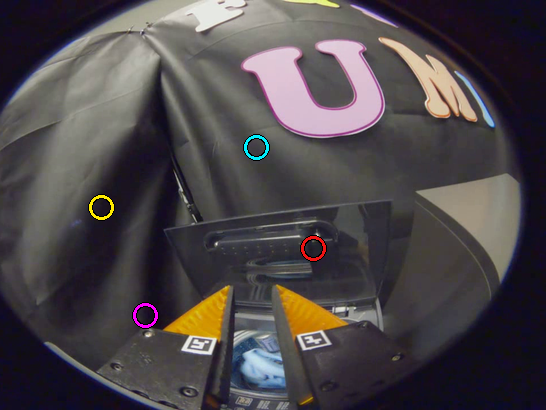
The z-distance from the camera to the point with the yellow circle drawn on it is 23.9 cm.
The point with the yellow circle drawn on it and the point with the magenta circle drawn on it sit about 28.9 cm from each other.
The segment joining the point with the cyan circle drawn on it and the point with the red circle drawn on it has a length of 30.3 cm.
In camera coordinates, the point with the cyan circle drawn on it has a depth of 42.2 cm.
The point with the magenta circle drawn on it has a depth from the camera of 26.7 cm.
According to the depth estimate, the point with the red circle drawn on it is 23.8 cm from the camera.
